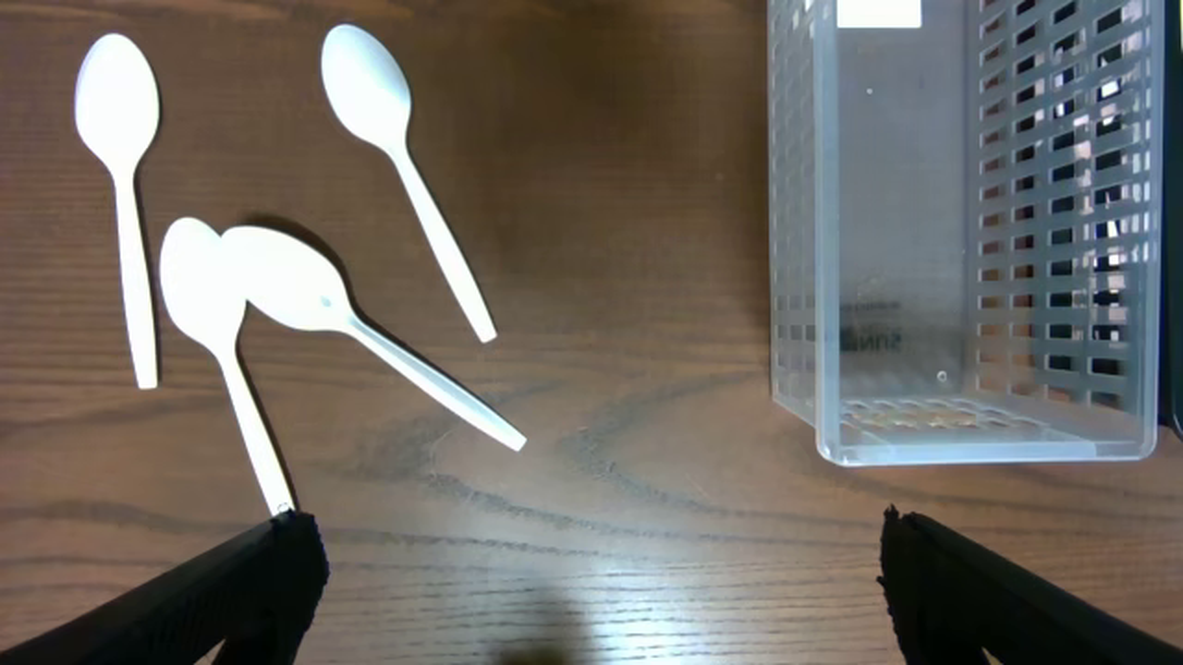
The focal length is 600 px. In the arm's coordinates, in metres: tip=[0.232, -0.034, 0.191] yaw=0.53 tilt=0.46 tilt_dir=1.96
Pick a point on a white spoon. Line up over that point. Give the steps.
White spoon: at (117, 102)
Where the gripper would land: (563, 402)
Gap right in the picture ≈ -0.213 m
Gap up in the picture ≈ 0.140 m
Picture right, in the arm's axes = (cos(yaw), sin(yaw)) = (cos(0.53), sin(0.53)) = (0.863, 0.506)
Picture up, in the arm's axes = (-sin(yaw), cos(yaw)) = (-0.506, 0.863)
Move = gap right * picture right + gap up * picture up = -0.213 * (0.863, 0.506) + 0.140 * (-0.506, 0.863) = (-0.255, 0.013) m
New position = tip + move = (0.232, -0.034) + (-0.255, 0.013) = (-0.023, -0.021) m
Length of the move = sqrt((-0.255)^2 + 0.013^2) = 0.255 m
Lined up before moving (within 0.02 m)? 0.255 >= 0.02, so no
